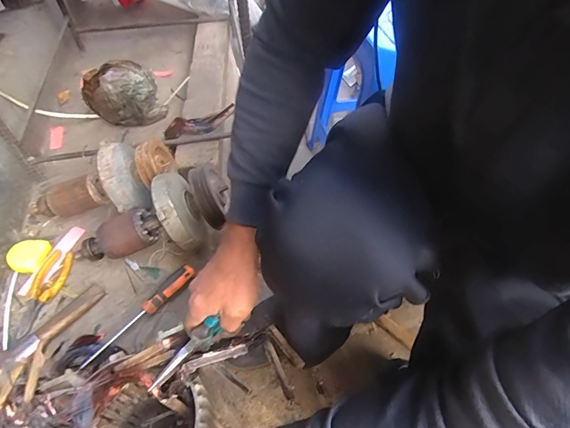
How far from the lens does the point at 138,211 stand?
2.245 ft

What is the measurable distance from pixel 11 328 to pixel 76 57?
887 millimetres

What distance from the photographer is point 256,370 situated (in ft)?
1.97

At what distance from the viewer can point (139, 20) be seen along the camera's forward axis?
129.1 centimetres

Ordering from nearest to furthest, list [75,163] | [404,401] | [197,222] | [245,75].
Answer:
[404,401] → [245,75] → [197,222] → [75,163]

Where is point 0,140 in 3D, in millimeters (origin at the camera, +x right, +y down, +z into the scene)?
(-604, -155, 777)

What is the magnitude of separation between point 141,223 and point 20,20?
782 millimetres

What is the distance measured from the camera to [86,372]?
22.85 inches

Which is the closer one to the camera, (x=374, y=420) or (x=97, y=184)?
(x=374, y=420)

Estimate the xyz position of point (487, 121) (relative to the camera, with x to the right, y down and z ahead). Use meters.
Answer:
(0.130, -0.059, 0.235)

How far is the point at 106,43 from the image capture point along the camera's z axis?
122.2 cm

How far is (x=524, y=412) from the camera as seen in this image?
0.683ft

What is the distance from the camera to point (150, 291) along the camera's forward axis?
2.264 feet

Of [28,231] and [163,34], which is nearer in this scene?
[28,231]

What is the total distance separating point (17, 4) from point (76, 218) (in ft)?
2.33

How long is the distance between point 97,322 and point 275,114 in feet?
1.67

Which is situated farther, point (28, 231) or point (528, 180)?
point (28, 231)

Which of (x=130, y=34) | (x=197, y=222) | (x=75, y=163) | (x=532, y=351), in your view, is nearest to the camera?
(x=532, y=351)

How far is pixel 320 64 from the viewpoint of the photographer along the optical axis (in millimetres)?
357

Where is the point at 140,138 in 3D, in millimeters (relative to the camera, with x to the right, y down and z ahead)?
(-388, -202, 984)

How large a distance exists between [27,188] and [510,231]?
3.029 feet

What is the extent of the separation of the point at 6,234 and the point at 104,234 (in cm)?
21.6

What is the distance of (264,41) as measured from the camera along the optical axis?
1.223 feet
